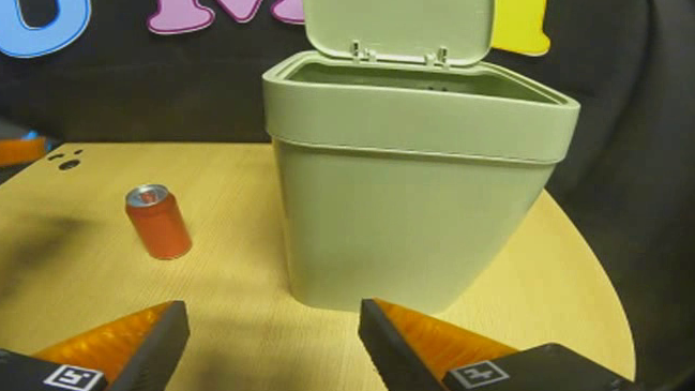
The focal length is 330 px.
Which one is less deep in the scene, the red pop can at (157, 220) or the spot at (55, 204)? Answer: The red pop can at (157, 220).
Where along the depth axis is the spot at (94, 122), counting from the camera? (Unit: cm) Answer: About 57.0 centimetres.
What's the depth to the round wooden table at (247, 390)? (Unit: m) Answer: About 0.239 metres.
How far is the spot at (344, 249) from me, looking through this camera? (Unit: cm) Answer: About 25.8 centimetres.
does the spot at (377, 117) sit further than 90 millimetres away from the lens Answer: Yes.
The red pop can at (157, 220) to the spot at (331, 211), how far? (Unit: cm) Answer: About 23.5 centimetres.
